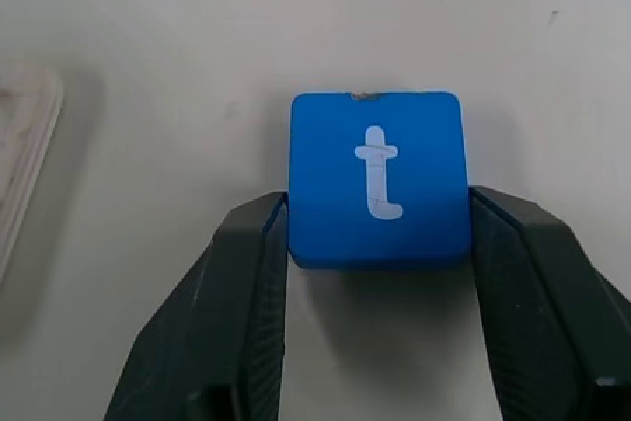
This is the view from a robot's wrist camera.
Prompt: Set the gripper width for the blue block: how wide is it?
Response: I'd say 3.1 centimeters.

